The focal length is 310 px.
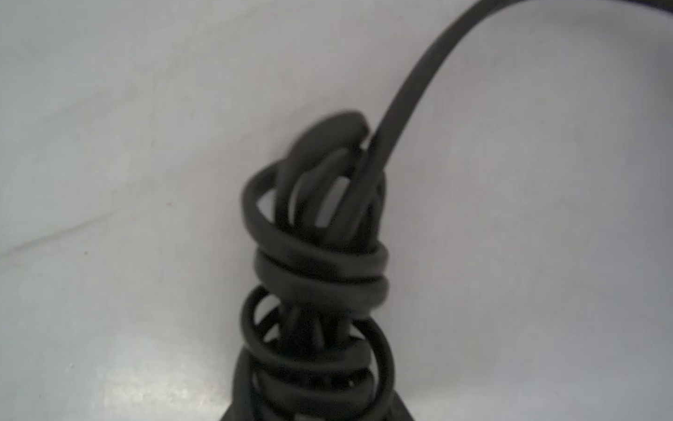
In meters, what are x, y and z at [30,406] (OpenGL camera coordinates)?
(-0.087, -0.052, -0.082)

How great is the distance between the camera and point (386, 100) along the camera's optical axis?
0.08 meters

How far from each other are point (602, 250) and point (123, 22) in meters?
0.14

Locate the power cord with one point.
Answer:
[319, 278]

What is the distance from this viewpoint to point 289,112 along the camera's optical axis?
0.08 metres

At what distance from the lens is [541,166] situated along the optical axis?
0.09 meters

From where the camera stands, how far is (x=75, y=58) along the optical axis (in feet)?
0.23

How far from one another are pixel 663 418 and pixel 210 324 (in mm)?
150

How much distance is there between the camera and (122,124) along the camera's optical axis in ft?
0.24

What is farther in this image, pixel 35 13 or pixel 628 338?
pixel 628 338

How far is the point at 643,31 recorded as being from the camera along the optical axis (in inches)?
3.36

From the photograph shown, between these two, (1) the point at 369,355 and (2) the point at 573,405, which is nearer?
(1) the point at 369,355

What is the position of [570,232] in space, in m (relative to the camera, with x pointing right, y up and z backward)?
(0.066, -0.006, -0.092)

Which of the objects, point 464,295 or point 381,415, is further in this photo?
point 464,295

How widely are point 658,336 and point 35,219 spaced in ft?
0.59

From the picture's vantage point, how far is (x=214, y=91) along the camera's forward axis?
0.250 feet

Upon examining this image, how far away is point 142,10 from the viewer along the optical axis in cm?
7.2

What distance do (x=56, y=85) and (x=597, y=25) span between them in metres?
0.13
